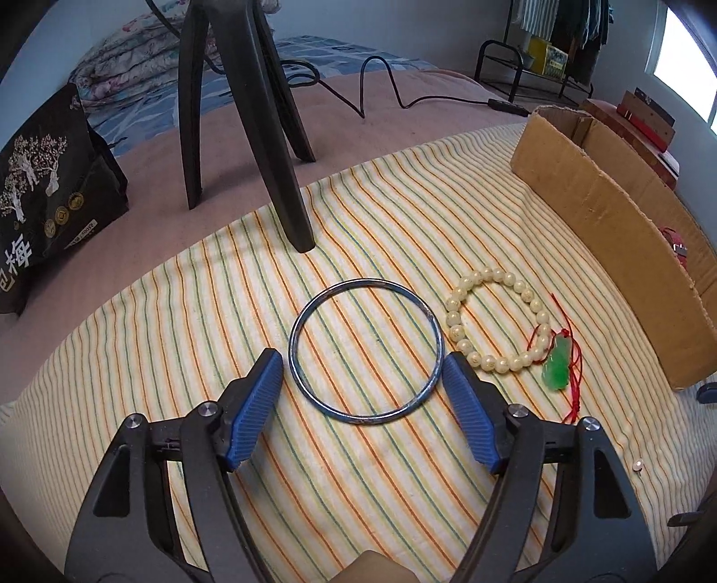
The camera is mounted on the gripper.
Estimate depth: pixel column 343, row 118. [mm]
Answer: Looks like 250 mm.
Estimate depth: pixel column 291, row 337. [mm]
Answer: Looks like 120 mm.
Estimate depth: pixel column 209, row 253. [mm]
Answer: Looks like 145 mm.
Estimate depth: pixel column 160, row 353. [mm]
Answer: Looks like 112 mm.
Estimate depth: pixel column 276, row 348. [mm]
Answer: Looks like 119 mm.
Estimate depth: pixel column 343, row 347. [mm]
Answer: Looks like 120 mm.
